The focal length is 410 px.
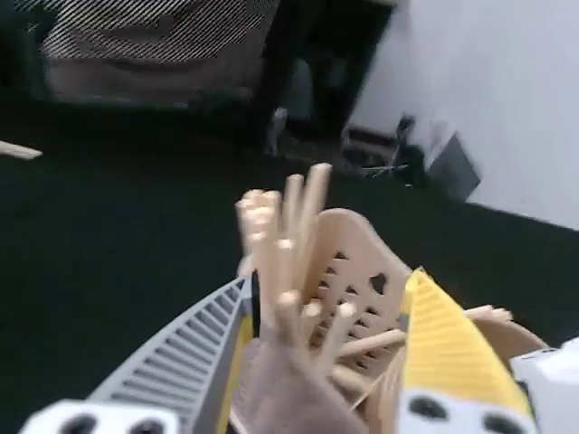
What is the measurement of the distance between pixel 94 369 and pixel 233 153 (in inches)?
11.32

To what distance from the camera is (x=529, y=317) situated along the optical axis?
1.433ft

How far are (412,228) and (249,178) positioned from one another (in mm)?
203

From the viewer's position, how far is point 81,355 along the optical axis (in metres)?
0.29

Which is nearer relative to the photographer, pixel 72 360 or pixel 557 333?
pixel 72 360

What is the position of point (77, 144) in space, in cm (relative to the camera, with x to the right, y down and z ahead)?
(-21.6, -7.2, 44.0)

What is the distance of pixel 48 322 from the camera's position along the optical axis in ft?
0.99

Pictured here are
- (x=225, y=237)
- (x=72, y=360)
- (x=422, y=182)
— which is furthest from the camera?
(x=422, y=182)

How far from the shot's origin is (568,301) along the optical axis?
471 mm

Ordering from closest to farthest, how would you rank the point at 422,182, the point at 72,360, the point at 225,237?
the point at 72,360 → the point at 225,237 → the point at 422,182

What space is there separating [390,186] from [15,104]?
0.45m

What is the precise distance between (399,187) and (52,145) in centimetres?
41.1

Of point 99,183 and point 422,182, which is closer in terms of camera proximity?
point 99,183

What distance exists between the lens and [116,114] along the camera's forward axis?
0.49m

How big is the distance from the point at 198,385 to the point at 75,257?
30.5 centimetres

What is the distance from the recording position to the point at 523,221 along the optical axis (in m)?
0.56

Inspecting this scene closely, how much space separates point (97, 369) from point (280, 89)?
0.41m

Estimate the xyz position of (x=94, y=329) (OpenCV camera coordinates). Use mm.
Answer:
(-138, 88, 308)

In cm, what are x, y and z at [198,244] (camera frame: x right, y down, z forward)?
(-7.7, 3.1, 38.8)

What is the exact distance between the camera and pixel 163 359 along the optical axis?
0.09m

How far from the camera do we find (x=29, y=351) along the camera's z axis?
11.24 inches

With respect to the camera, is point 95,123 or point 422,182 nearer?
point 95,123

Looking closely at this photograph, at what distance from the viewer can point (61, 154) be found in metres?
0.42
